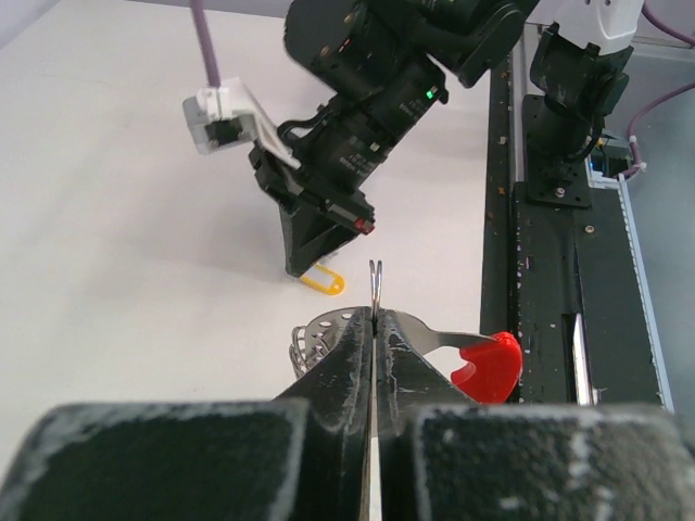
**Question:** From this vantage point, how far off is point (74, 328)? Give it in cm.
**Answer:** Roughly 43.1cm

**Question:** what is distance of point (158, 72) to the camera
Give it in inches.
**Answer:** Roughly 26.3in

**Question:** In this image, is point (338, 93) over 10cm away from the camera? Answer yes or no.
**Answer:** Yes

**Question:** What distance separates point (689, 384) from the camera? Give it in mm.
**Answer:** Roughly 377mm

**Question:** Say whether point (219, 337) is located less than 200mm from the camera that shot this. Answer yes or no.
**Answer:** No

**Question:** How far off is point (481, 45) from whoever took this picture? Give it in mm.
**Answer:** Roughly 292mm

